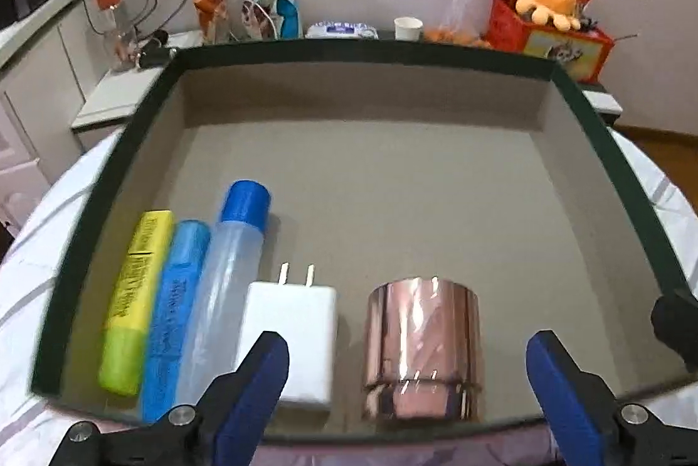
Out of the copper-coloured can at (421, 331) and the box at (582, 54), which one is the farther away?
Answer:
The box
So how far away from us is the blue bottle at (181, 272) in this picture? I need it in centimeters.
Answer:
16.2 centimeters
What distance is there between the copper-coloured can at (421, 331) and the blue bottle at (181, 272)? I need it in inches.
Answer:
4.6 inches
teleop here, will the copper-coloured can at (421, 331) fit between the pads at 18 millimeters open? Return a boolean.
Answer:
False
